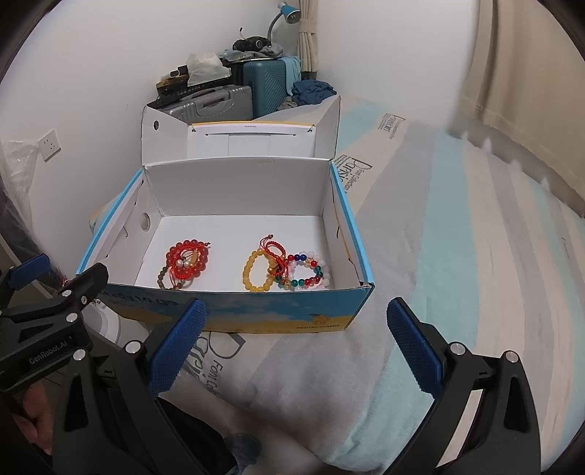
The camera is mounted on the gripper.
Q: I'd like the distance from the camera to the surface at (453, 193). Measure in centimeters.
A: 55.4 centimeters
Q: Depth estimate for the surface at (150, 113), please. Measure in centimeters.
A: 31.2 centimeters
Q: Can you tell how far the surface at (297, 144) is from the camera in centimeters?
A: 54.9 centimeters
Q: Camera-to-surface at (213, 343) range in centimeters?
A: 26.4 centimeters
